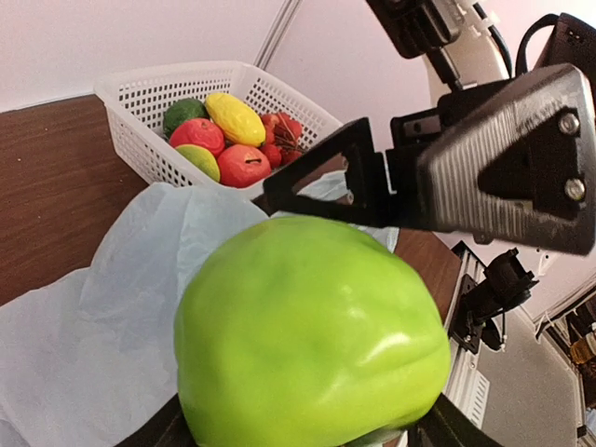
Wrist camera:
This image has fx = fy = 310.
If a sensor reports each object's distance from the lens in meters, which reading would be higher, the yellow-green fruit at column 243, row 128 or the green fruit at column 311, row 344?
the yellow-green fruit

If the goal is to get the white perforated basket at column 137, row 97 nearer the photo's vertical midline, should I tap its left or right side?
left

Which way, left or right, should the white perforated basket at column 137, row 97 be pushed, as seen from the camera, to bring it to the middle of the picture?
right

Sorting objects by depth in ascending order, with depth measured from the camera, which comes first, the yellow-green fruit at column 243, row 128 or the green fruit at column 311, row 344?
the green fruit

